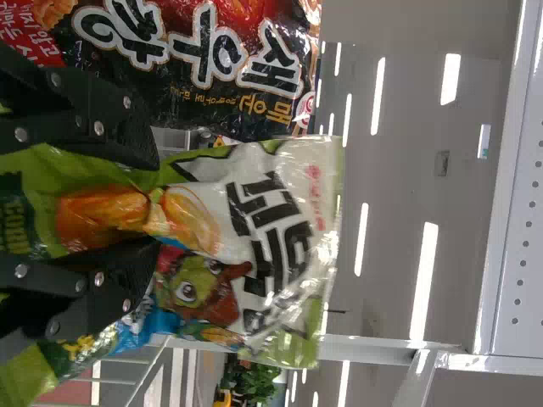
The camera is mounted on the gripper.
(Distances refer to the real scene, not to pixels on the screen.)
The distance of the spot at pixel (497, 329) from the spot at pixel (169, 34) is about 0.324 meters.
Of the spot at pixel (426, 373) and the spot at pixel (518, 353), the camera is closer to the spot at pixel (426, 373).
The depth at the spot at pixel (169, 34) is 0.189 meters.
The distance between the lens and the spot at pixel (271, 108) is 0.228 meters.
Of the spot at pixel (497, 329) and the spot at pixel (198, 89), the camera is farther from the spot at pixel (497, 329).
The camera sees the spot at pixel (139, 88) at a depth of 0.204 meters.
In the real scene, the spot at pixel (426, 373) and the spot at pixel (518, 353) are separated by 0.101 meters, point to point.
